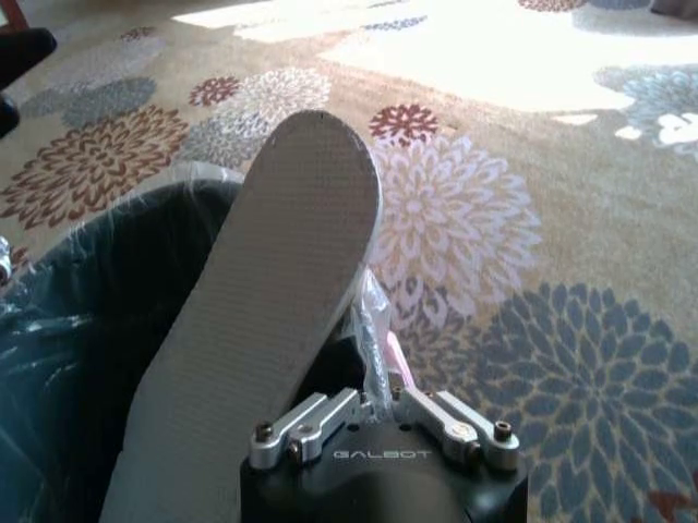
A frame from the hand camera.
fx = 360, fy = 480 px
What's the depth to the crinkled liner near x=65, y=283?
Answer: 190 millimeters
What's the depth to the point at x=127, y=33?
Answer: 2021 millimeters
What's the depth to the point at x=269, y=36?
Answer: 1737 millimeters
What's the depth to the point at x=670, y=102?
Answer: 1039 millimeters
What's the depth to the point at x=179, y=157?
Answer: 1143 millimeters
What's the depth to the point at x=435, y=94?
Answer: 1214 millimeters
